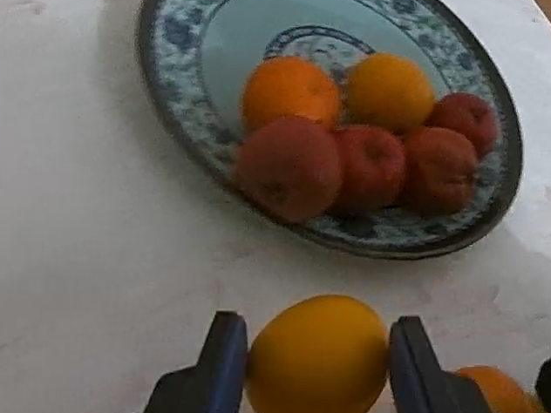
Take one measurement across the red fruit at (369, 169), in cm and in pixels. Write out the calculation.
Actual size: about 3.0 cm
Edges: (369, 212), (370, 126)
Size in pixels = sqrt((370 - 369)^2 + (212 - 126)^2) = 86 px
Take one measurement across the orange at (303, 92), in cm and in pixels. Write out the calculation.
Actual size: about 3.4 cm
Edges: (243, 94), (338, 91)
Size in pixels = sqrt((338 - 243)^2 + (94 - 91)^2) = 95 px
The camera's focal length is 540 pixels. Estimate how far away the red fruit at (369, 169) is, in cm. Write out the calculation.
Distance from the camera = focal length * actual size / size in pixels = 540 * 3.0 / 86 = 18.8 cm
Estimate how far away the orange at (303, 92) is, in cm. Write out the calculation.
Distance from the camera = focal length * actual size / size in pixels = 540 * 3.4 / 95 = 19.3 cm
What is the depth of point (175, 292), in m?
0.163
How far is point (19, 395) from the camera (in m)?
0.128
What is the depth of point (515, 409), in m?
0.150
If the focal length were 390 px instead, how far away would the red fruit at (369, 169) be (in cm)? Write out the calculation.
Distance from the camera = focal length * actual size / size in pixels = 390 * 3.0 / 86 = 13.6 cm
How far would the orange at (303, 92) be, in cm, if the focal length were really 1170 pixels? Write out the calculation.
Distance from the camera = focal length * actual size / size in pixels = 1170 * 3.4 / 95 = 41.9 cm
